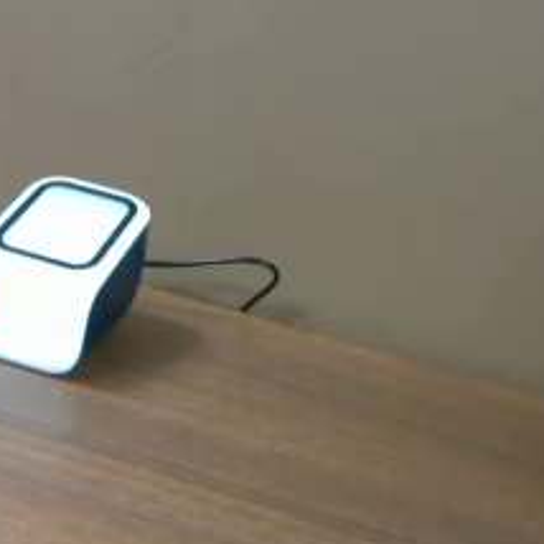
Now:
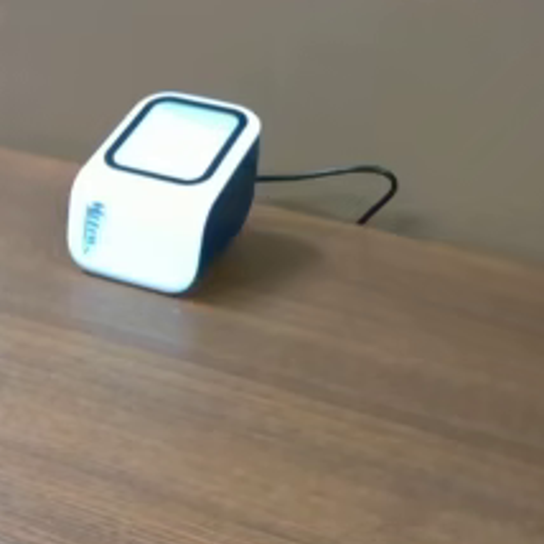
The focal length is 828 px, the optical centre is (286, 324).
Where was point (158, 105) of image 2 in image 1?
[50, 189]
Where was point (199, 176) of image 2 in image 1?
[87, 261]
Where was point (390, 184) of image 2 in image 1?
[272, 275]
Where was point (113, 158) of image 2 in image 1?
[1, 239]
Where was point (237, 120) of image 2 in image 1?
[127, 208]
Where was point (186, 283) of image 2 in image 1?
[69, 365]
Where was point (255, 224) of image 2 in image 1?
[139, 307]
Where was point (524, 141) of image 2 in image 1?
[398, 242]
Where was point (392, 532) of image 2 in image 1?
out of view
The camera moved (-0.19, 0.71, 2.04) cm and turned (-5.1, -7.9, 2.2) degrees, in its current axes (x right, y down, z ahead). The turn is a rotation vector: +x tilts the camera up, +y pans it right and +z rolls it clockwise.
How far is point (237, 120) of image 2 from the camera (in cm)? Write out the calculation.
Match in image 1: (127, 208)
Lens distortion: small
With the camera's turn undone = (127, 208) rotated by (5.1, 7.9, -2.2) degrees = (236, 138)
Parallax in y = 138 - 120 = 18 px
Pixels from centre = 138 - 324 = -186 px
Depth = (focal length * move down - pixels from centre * move ahead) / parallax = (828 * 0.71 - (-186) * 2.04) / 18 = (587.88 - (-379.44)) / 18 = 967.32 / 18 = 53.7 cm
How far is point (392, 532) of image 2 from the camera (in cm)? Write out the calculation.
Match in image 1: out of view, so can't triangulate
Estimated depth ≈ 34.9 cm
